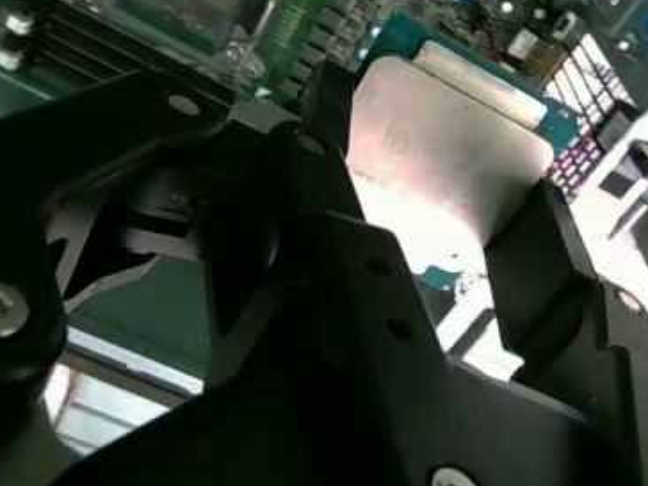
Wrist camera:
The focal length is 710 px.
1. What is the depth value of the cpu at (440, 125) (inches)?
5.6 inches.
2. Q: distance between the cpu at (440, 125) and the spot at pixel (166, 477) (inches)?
3.8 inches.
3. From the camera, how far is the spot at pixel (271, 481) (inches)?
2.7 inches.
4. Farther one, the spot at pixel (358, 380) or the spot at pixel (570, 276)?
The spot at pixel (570, 276).
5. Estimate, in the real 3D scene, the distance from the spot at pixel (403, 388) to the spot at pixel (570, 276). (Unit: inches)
2.6 inches.
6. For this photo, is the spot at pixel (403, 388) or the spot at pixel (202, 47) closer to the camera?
The spot at pixel (403, 388).
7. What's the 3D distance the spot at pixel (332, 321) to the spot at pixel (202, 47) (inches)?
11.5 inches.
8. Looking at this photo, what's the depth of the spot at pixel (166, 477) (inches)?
2.6 inches.
